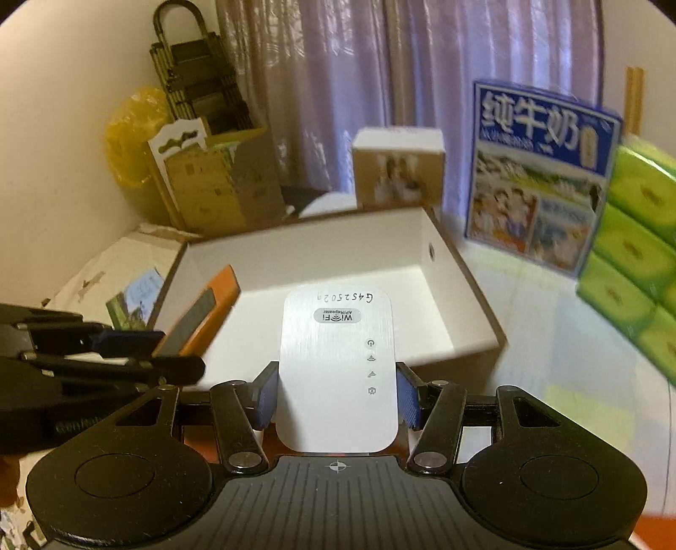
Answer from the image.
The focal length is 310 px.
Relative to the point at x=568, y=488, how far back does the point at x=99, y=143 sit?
1013 millimeters

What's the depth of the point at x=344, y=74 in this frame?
1226 millimeters

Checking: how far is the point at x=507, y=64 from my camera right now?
841 millimeters

